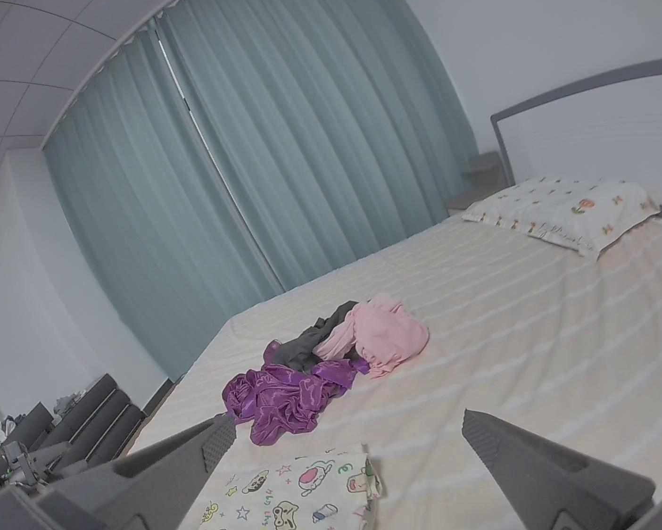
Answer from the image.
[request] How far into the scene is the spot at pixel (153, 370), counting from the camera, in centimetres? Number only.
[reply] 195.5
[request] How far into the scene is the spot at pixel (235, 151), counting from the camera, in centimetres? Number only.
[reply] 150.5
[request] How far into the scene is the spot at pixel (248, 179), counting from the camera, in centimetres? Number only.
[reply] 156.1
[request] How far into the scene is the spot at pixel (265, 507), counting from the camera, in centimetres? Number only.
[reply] 24.5
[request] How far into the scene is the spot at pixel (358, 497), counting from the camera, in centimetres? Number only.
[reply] 22.5
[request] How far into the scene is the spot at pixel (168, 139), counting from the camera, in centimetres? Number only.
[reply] 148.1
